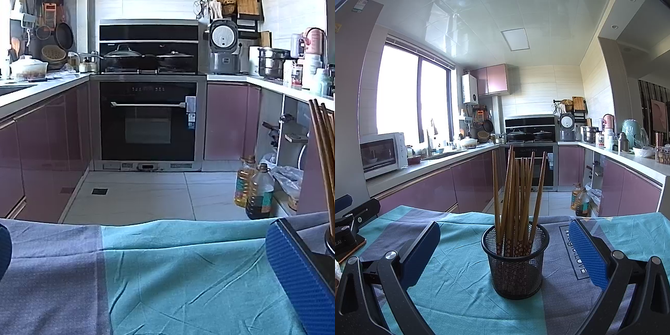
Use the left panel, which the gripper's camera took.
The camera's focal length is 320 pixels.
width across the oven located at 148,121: 88 cm
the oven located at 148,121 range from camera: 253 cm
